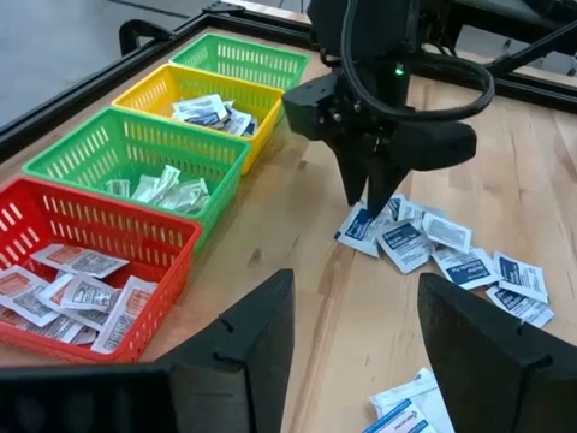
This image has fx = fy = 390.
the red bin near (10, 229) camera range: 31.1 centimeters.
the green bin near (106, 144) distance to camera: 39.7 centimeters.
farther of point (381, 368) and point (100, 104): Point (100, 104).
the yellow bin near (172, 87) camera distance: 48.5 centimeters.
the green bin near (106, 144) / point (45, 71) distance: 235.0 centimeters.
direct distance the yellow bin near (172, 87)–the red bin near (10, 229): 25.0 centimeters.
point (120, 259) z-depth: 33.2 centimeters.
spatial distance point (381, 368) to point (480, 325): 23.0 centimeters.
